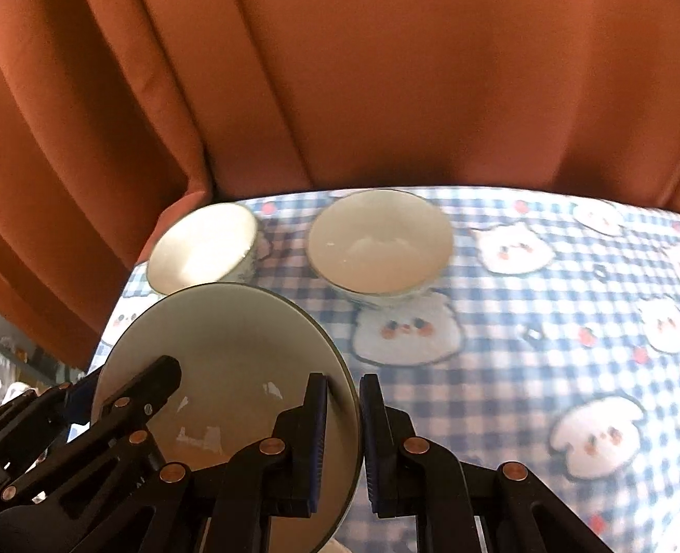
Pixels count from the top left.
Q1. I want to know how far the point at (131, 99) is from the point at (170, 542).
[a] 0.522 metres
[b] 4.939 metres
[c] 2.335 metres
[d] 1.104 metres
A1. a

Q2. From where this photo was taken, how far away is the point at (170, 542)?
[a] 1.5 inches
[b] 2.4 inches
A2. a

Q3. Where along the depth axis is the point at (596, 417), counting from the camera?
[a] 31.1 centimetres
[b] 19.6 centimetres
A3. b

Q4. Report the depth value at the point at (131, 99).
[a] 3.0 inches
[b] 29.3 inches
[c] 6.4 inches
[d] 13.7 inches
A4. d

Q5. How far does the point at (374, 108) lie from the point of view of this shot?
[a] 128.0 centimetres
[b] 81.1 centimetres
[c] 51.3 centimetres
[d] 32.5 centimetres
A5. d

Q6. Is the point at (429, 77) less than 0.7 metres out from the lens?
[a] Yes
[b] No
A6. a

